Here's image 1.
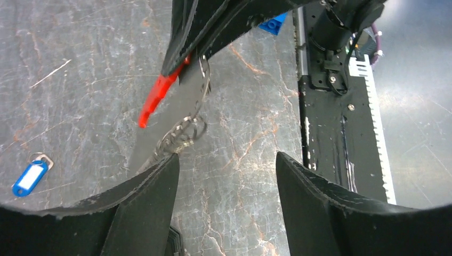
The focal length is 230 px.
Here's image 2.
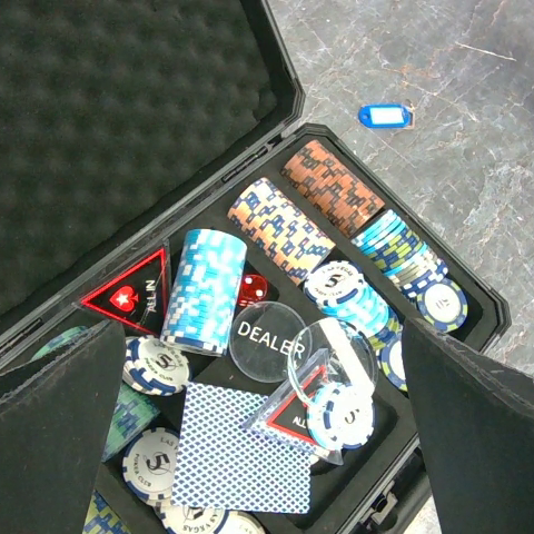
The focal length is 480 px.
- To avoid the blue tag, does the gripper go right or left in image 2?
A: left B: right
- A
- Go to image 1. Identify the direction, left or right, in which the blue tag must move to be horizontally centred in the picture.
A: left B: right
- B
